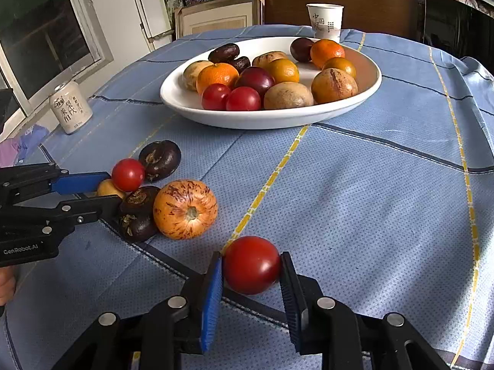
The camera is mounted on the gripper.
**Any idea how wide the red tomato at [251, 264] is, in inches? No need to be exact. Say it as you would aloud.**
one inch

**Between the red tomato at [251, 264] and the white bowl at [372, 87], which is at greater depth?**
the white bowl

**What is the Euclidean distance between the white bowl at [372, 87] and the red tomato at [251, 264], in inches? No need to be exact. Say it as you would aloud.**
seven inches

